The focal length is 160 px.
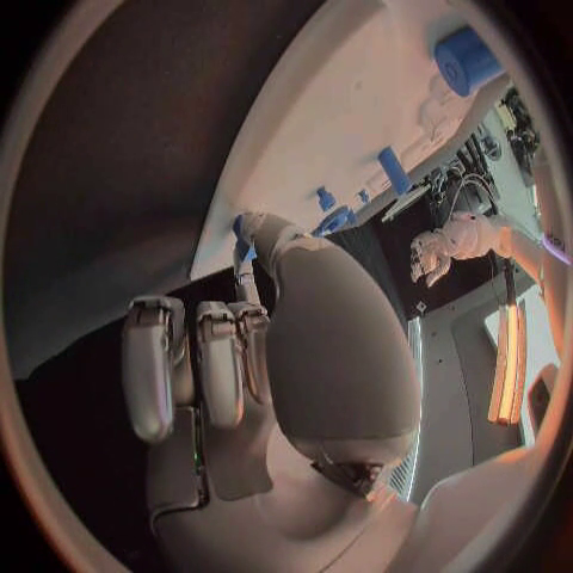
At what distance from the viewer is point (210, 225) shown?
10.3cm

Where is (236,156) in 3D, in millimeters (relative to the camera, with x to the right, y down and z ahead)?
(-22, -50, 67)

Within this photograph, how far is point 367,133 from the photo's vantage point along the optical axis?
8.1cm

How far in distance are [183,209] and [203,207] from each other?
1.4cm

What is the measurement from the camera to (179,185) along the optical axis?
0.07 meters

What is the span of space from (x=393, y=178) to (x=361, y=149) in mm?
46

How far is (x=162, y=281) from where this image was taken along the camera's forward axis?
13.7 cm

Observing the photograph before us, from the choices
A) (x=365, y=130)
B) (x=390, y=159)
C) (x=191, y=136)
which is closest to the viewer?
(x=191, y=136)

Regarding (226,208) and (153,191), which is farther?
(226,208)

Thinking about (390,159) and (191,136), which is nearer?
(191,136)

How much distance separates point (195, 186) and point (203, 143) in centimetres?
2.3

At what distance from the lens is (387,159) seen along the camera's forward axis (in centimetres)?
11.3

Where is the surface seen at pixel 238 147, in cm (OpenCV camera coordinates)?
(-2.1, -5.2, 6.4)

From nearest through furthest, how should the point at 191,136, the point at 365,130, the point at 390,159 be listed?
the point at 191,136 → the point at 365,130 → the point at 390,159

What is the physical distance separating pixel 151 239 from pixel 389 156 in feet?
0.65

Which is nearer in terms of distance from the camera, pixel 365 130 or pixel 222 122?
pixel 222 122

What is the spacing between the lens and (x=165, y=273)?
0.13 meters

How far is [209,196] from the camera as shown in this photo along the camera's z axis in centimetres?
8.7

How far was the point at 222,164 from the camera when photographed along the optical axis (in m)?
0.07

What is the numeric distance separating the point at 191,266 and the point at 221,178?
3.88 inches

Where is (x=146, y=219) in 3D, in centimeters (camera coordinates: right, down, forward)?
(-7.5, -2.9, 6.8)

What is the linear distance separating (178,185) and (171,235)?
3.9cm

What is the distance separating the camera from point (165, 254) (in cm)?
10.6
